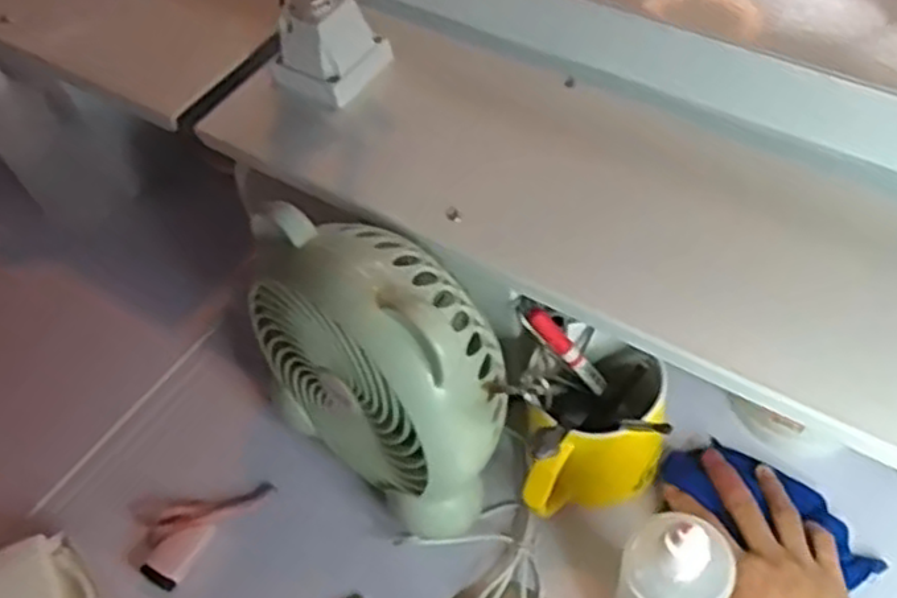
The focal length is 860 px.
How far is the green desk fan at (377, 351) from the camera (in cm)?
53.4
